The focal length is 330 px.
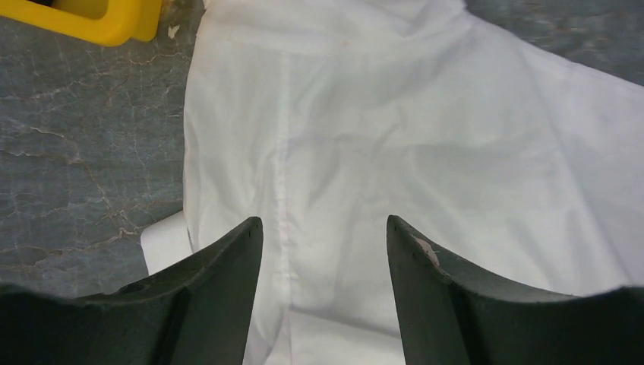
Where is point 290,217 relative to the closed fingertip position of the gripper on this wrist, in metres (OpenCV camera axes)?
(-0.028, 0.008, 0.115)

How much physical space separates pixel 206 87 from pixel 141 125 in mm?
59

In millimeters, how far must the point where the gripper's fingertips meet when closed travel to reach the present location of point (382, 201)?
123

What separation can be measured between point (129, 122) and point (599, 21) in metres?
0.36

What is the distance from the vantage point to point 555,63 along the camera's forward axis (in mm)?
247

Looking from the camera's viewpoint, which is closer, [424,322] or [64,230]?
[424,322]

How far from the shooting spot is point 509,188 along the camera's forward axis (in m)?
0.26

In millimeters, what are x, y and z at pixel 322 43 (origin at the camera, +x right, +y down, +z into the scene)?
(-4, -104, 244)

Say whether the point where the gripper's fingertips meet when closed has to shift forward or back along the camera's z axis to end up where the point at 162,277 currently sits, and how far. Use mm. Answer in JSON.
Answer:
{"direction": "back", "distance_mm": 67}

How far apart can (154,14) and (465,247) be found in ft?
0.96

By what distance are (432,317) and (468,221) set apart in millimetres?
202

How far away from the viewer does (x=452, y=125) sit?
10.00 inches

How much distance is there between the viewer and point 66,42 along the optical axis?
0.796 feet

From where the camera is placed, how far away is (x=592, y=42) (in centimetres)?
24.5

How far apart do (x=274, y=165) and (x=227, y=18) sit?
114mm

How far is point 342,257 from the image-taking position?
270mm

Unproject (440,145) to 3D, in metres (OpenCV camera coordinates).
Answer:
(0.089, -0.030, 0.256)

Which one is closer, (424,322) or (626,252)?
(424,322)

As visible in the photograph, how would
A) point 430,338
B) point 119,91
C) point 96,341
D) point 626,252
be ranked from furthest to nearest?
point 626,252 > point 119,91 > point 430,338 > point 96,341

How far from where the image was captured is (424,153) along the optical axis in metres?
0.26

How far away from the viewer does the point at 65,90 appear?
248 mm

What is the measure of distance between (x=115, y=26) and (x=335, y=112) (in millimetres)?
147

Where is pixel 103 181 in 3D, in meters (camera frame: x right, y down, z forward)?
(-0.178, -0.002, 0.259)

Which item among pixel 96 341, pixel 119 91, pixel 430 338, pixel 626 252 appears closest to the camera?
pixel 96 341

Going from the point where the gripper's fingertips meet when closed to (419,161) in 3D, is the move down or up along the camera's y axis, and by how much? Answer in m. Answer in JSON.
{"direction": "up", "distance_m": 0.036}

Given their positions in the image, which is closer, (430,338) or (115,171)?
(430,338)

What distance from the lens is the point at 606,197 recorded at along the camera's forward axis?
10.38 inches
